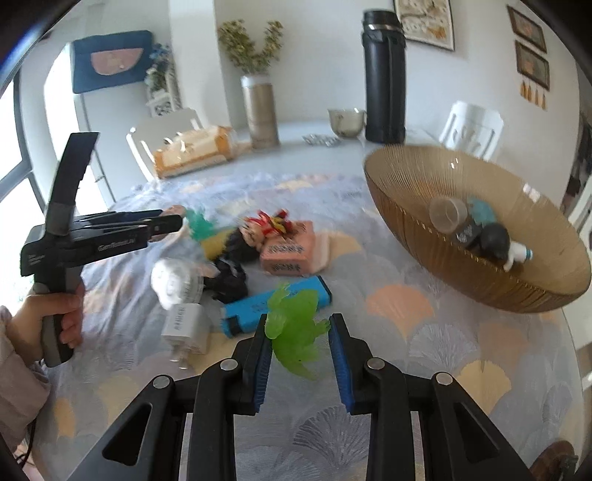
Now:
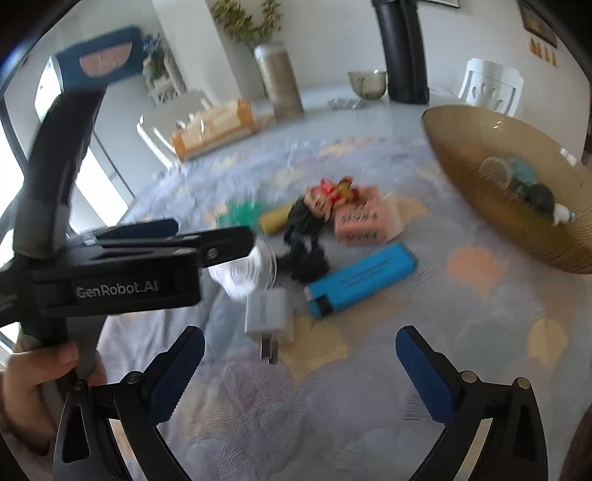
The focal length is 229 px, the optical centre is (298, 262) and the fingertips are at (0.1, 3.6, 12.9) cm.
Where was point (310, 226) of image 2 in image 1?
[246, 254]
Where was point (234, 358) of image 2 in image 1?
[156, 359]
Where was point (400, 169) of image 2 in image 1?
[347, 207]
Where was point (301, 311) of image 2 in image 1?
[217, 328]
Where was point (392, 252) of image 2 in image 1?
[310, 284]
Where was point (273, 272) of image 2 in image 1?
[199, 291]
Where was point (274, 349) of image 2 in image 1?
[184, 356]
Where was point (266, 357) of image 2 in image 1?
[177, 361]
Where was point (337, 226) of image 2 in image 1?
[263, 256]
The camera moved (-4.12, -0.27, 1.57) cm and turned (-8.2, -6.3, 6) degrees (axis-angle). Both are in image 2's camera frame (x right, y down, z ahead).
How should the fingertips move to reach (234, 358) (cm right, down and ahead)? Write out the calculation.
In image 1: (156, 359)
Lens distortion: too large to triangulate
Depth ≈ 14.6 cm
Right of the camera ≈ -4.5 cm
Down from the camera ≈ 6.7 cm
Offset = (right, down, depth) - fingertips = (-4.5, 6.7, 14.6) - (0.1, 3.6, 12.9) = (-4.6, 3.1, 1.7) cm
Between the fingers? no
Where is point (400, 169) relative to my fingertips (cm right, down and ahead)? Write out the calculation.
In image 1: (347, 207)
Lens distortion: too large to triangulate
Depth ≈ 23.6 cm
Right of the camera ≈ 12.1 cm
Down from the camera ≈ -11.1 cm
Offset = (right, down, depth) - fingertips = (12.1, -11.1, 23.6) - (0.1, 3.6, 12.9) = (12.0, -14.7, 10.7) cm
Between the fingers? no
